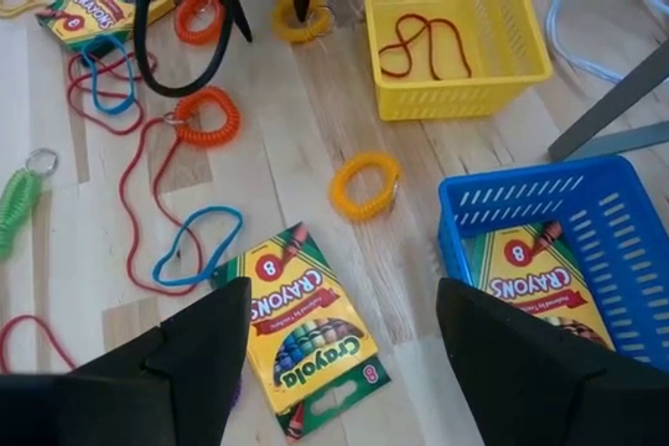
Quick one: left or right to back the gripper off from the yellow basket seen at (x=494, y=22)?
left
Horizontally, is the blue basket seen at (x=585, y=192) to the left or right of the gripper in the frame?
right
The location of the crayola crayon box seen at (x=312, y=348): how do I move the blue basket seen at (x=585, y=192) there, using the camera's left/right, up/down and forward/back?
left by 16.9 cm, then down by 9.5 cm, then back by 0.4 cm
